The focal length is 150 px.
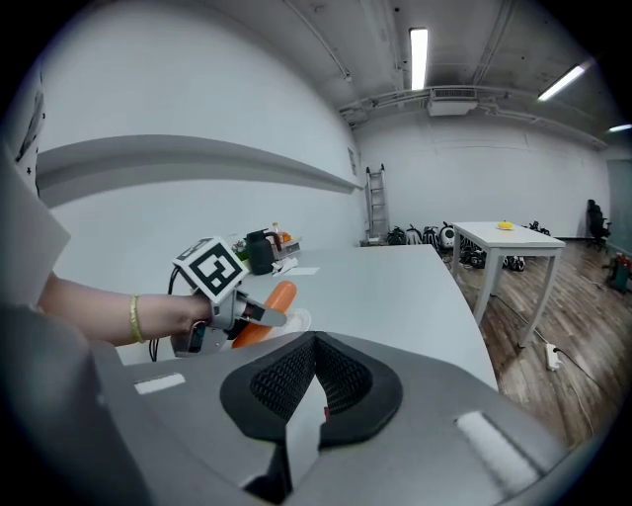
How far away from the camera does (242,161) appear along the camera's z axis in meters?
0.836

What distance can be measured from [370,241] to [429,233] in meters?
1.166

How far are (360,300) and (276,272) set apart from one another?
461 mm

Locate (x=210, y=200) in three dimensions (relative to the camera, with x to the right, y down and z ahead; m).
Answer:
(-0.573, -0.296, 0.687)

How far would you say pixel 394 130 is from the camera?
240.8 cm

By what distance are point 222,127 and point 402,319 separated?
3.560ft

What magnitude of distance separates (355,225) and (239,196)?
7.175 ft

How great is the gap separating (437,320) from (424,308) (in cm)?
4.6

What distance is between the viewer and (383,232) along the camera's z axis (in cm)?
312.1

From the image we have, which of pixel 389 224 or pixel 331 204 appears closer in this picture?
pixel 331 204

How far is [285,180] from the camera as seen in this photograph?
1.200 metres

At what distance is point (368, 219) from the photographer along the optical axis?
124.99 inches

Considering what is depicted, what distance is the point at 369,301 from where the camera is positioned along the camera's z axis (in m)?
0.362

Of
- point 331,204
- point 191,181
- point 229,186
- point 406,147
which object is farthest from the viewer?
point 406,147

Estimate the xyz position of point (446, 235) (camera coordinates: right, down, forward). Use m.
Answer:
(2.327, -0.338, 2.156)

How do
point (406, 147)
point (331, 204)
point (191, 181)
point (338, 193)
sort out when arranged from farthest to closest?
point (406, 147) → point (338, 193) → point (331, 204) → point (191, 181)

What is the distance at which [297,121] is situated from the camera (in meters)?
1.120

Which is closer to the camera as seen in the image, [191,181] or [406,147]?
[191,181]

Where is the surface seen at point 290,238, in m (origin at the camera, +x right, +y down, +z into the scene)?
(-0.195, -0.122, 1.126)

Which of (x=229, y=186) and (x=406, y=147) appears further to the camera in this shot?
(x=406, y=147)

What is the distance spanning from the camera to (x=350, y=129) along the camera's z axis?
8.492 ft

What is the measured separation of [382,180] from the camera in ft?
9.212

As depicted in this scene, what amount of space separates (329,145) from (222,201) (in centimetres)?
159.2
